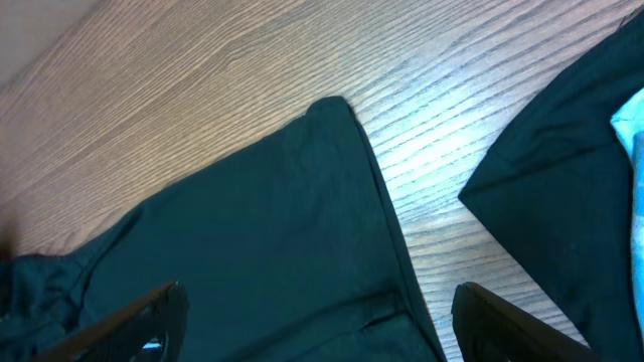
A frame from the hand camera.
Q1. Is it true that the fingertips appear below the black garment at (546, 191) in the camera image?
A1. Yes.

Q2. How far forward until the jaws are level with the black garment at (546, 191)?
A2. Something like 12.0 cm.

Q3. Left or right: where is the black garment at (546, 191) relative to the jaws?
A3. Going by the photo, right.

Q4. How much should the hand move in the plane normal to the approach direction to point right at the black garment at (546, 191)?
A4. Go 14.9 cm right and 2.4 cm down.

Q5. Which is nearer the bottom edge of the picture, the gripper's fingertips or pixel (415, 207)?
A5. The gripper's fingertips are nearer the bottom of the picture than pixel (415, 207).

